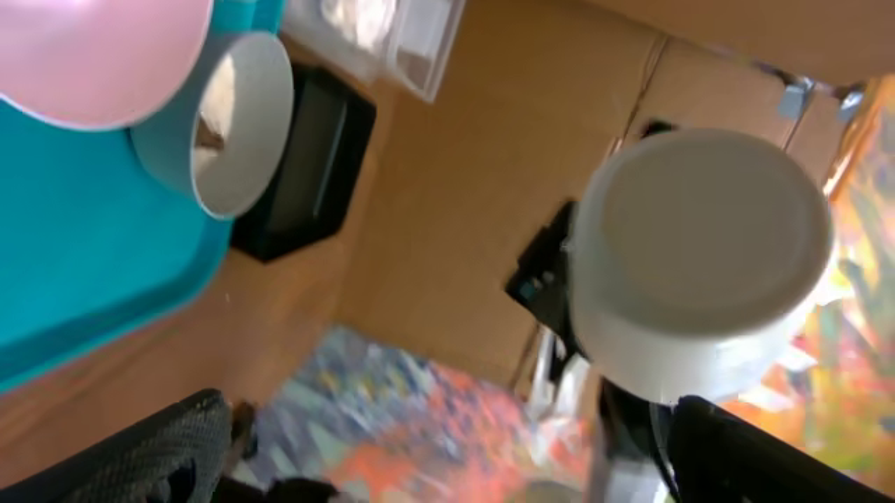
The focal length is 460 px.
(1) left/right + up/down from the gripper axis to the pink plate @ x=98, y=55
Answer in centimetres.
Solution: 14.7 centimetres to the left, 6.4 centimetres up
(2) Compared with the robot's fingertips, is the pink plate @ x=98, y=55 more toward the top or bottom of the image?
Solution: top
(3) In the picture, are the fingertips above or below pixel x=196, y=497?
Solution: above
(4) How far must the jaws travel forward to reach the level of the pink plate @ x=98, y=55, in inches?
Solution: 5.3 inches
